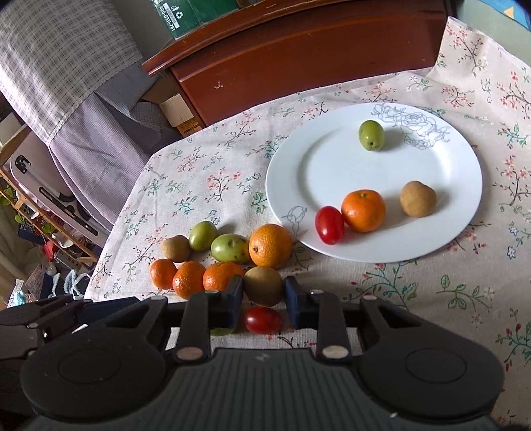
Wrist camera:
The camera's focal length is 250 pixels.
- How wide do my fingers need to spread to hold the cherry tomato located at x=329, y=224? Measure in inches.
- about 0.8 in
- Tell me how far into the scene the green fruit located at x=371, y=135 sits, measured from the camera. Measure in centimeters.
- about 20.2 cm
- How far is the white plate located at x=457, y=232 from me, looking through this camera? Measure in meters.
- about 0.130 m
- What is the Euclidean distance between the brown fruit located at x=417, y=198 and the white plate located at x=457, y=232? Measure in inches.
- about 1.5 in
